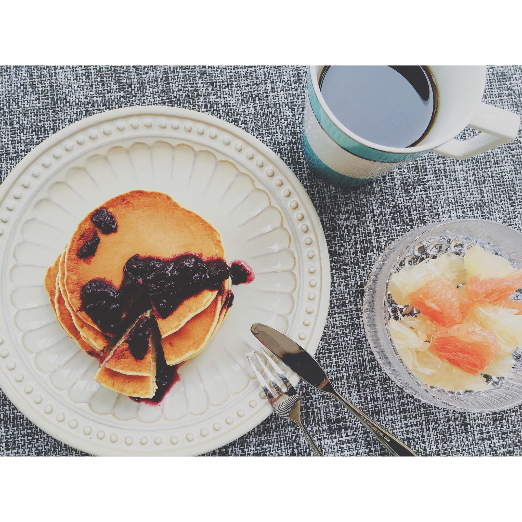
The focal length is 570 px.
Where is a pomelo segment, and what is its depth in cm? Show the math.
Position in the image: (425, 274)
Opposite edges: (389, 288), (463, 262)
Apparent size = sqrt((463 - 389)^2 + (288 - 262)^2) = 78 px
True size: about 5.1 cm
Distance = focal length * true size / apparent size = 570 * 5.1 / 78 = 37.3 cm
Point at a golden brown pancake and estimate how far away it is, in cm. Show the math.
Position in the image: (144, 240)
Opposite edges: (64, 262), (220, 236)
Apparent size = sqrt((220 - 64)^2 + (262 - 236)^2) = 158 px
True size: about 10.4 cm
Distance = focal length * true size / apparent size = 570 * 10.4 / 158 = 37.5 cm
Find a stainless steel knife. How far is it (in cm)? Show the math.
Position in the image: (322, 382)
Opposite edges: (253, 324), (416, 455)
Apparent size = sqrt((416 - 253)^2 + (455 - 324)^2) = 209 px
True size: about 14.2 cm
Distance = focal length * true size / apparent size = 570 * 14.2 / 209 = 38.7 cm
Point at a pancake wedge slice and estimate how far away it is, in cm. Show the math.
Position in the image: (133, 360)
Opposite edges: (121, 392), (149, 310)
Apparent size = sqrt((149 - 121)^2 + (392 - 310)^2) = 87 px
True size: about 5.7 cm
Distance = focal length * true size / apparent size = 570 * 5.7 / 87 = 37.3 cm
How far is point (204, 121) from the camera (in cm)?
40.2
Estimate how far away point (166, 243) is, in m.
0.379
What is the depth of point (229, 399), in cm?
39.5
